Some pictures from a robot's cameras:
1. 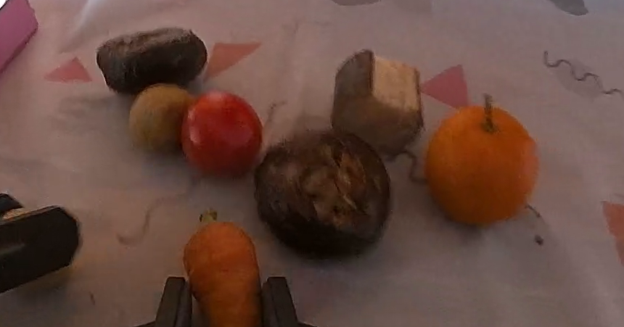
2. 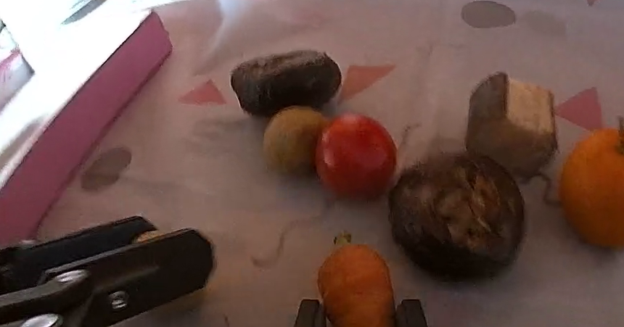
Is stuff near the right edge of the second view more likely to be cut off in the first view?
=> No.
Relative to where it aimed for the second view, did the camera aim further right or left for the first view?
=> Right.
